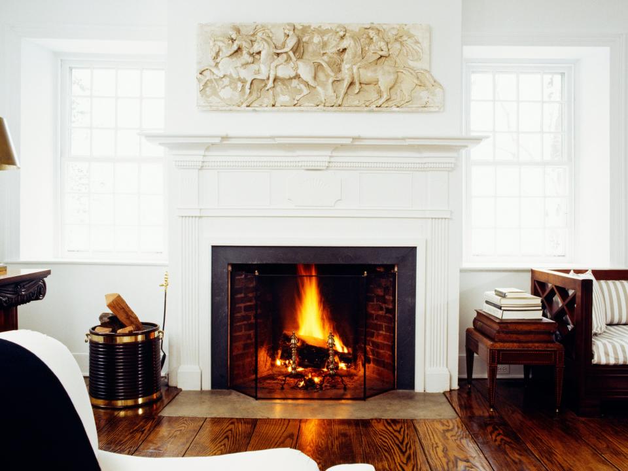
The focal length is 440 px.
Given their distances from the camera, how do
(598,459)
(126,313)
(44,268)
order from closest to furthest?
(598,459) < (126,313) < (44,268)

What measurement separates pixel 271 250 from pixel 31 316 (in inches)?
82.0

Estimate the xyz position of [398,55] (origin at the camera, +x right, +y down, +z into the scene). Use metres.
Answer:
(0.61, -1.29, 3.18)

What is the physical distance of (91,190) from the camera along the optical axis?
3865 mm

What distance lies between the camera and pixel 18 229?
11.6ft

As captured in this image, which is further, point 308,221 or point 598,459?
point 308,221

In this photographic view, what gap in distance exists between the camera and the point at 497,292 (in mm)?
2988

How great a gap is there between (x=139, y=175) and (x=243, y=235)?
1.33 metres

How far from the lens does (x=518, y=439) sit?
2.42 m

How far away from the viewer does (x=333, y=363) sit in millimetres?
3238

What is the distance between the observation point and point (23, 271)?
104 inches

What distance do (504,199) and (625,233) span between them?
945 millimetres

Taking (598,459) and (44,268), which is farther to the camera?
(44,268)

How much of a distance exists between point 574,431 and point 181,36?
11.9ft

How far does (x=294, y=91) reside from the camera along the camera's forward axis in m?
3.20

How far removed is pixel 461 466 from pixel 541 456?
448 mm

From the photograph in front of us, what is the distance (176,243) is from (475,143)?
223 centimetres

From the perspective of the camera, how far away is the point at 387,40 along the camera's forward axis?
318 centimetres

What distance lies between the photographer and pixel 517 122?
3910 mm

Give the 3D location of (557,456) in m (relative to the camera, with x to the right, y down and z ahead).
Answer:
(1.23, 1.12, 2.24)

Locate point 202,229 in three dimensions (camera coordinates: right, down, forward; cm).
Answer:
(-81, -4, 321)

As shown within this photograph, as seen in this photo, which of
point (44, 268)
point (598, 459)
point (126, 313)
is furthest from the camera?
point (44, 268)
